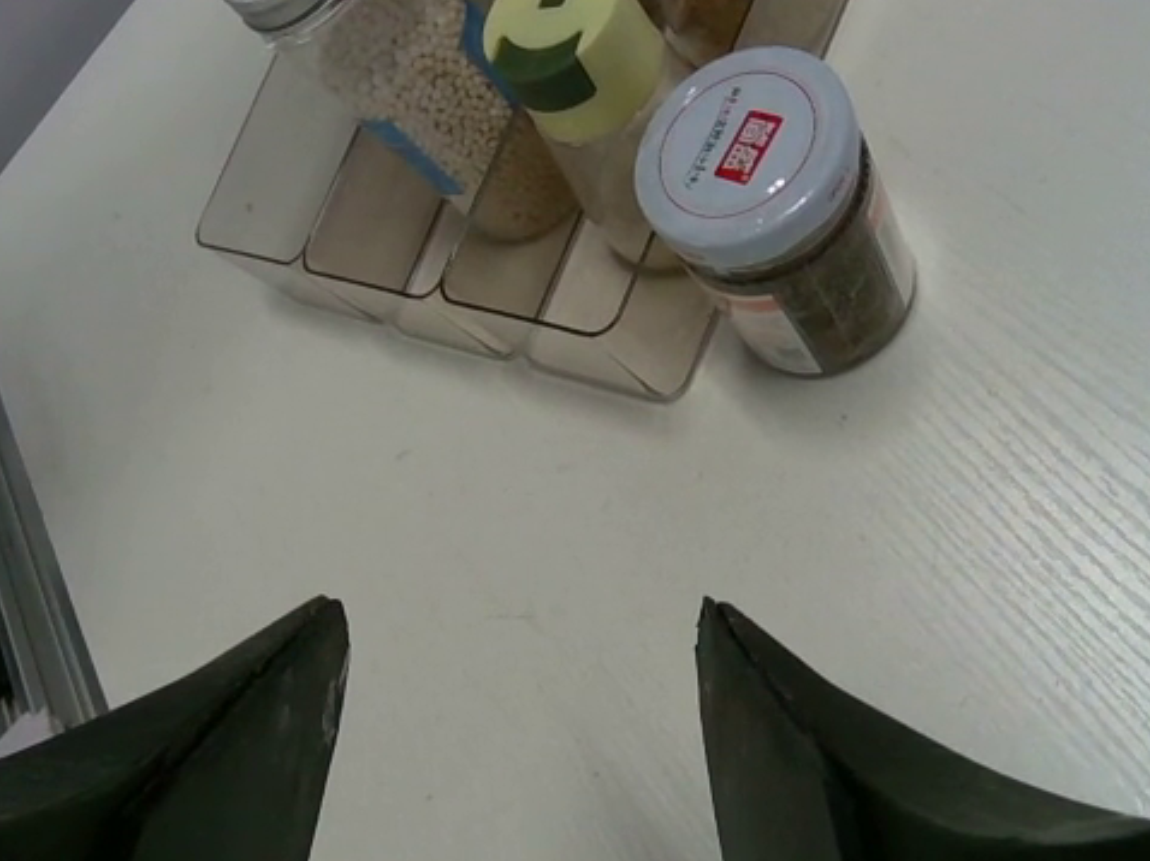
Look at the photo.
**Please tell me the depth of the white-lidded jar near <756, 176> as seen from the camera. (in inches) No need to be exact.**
Roughly 10 in.

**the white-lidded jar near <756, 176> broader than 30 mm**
Yes.

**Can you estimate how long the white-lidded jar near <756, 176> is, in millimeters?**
Roughly 106 mm.

